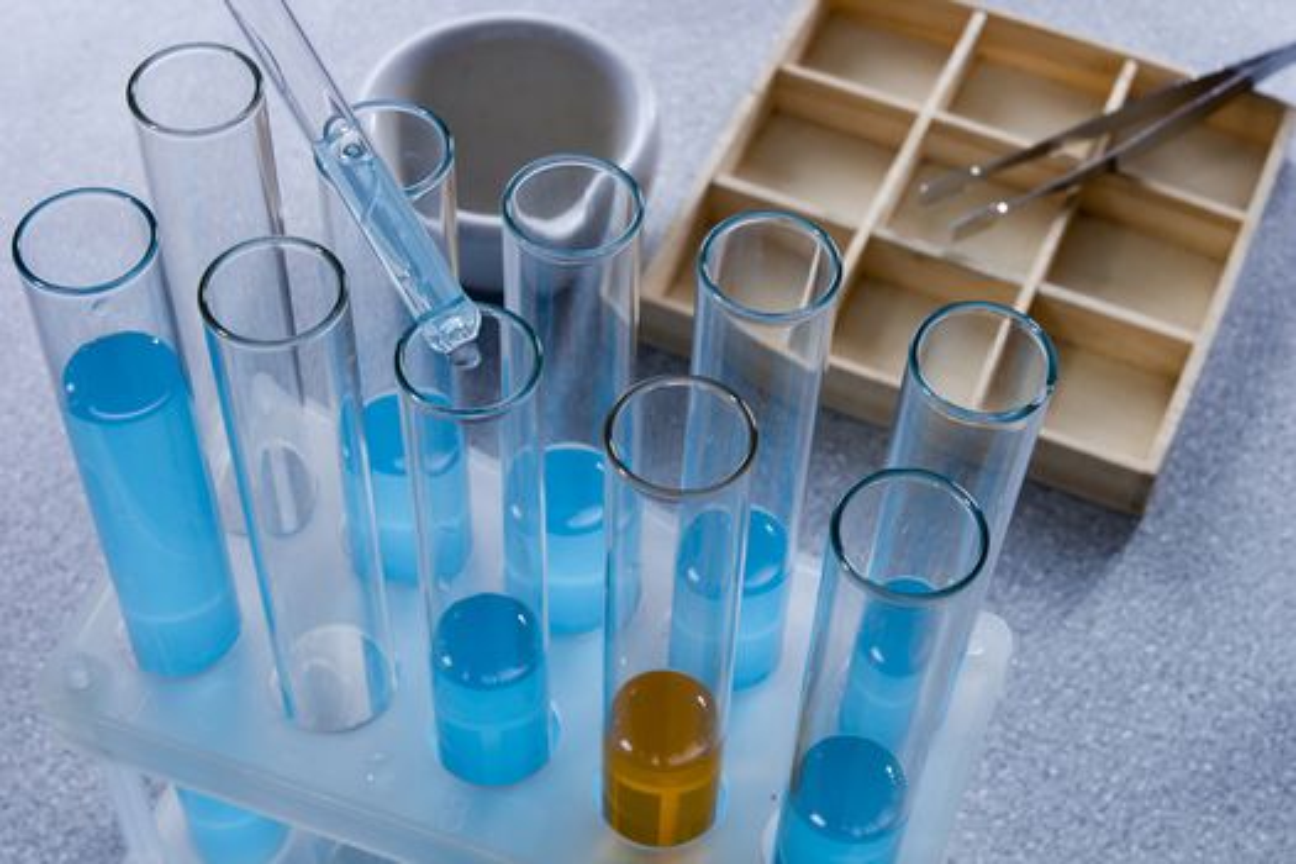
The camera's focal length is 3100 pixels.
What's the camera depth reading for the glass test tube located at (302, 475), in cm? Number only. 36.5
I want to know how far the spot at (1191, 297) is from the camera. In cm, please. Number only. 49.6
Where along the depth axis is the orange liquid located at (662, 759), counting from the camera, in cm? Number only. 35.2
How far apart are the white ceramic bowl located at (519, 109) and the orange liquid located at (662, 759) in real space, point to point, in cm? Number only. 18.6
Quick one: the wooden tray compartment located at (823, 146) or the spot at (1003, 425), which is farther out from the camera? wooden tray compartment located at (823, 146)
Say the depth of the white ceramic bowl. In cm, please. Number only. 51.3
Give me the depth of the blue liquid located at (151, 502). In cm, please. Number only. 36.4
